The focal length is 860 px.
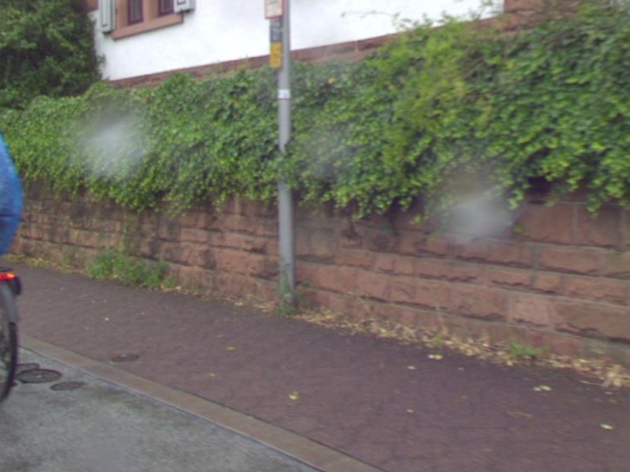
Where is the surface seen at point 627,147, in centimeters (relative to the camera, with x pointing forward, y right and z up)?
(495, 181, 50)

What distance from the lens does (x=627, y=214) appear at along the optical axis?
16.3ft

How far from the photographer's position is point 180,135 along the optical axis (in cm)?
897

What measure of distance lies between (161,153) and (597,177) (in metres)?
5.24

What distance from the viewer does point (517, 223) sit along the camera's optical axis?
5619 mm

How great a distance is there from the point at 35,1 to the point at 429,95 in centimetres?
1066

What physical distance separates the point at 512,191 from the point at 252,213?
302 centimetres

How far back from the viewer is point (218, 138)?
27.6ft

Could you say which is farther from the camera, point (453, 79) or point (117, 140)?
point (117, 140)

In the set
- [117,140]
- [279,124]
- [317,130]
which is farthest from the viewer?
[117,140]

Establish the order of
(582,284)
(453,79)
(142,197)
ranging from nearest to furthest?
(582,284) < (453,79) < (142,197)

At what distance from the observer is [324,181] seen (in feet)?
22.5

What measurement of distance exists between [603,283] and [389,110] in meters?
2.13

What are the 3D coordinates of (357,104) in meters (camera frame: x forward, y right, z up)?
(6.96, 0.35, 1.04)

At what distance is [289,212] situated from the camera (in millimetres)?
7151

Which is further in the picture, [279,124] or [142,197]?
[142,197]

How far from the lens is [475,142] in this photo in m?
5.69

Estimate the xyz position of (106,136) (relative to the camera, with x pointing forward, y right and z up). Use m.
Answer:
(10.37, -2.52, 1.17)

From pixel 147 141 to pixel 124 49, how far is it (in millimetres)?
5261

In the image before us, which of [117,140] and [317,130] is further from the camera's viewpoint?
[117,140]

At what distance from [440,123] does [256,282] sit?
2.63 meters

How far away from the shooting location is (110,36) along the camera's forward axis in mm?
14219

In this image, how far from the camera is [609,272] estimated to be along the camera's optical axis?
203 inches
